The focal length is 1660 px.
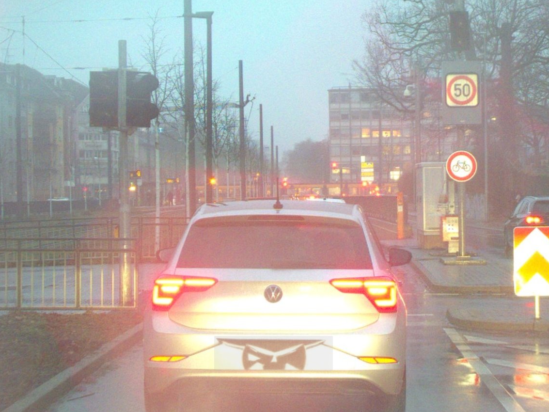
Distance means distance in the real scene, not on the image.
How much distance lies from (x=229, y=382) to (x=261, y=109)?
1.64 metres

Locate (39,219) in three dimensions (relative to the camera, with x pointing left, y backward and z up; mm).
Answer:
(4825, -34350, -275)

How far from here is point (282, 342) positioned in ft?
32.4

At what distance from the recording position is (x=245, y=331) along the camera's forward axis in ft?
32.7

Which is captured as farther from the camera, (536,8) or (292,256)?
(536,8)

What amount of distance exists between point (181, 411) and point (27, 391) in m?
2.13

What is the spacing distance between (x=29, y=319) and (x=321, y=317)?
953cm

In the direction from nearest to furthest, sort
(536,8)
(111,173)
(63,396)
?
(111,173), (63,396), (536,8)

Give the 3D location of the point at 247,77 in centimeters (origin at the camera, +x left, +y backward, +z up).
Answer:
(16, -993, 76)

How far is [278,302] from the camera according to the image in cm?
980

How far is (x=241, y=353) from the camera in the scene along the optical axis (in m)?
9.89

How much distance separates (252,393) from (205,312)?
1.82 feet

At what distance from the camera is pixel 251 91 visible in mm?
9888

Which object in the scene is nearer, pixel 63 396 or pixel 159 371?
pixel 159 371

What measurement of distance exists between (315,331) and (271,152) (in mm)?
1097

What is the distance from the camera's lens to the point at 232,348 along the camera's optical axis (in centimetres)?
990

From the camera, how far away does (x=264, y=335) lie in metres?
9.94

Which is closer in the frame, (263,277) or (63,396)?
(263,277)

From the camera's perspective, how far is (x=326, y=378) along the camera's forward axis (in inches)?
390

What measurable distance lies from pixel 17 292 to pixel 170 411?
10341 millimetres

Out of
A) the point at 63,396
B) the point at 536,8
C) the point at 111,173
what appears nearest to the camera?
the point at 111,173

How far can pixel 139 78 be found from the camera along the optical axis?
22358 millimetres

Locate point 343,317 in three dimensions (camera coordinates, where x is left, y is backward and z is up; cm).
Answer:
(-42, -995, -67)
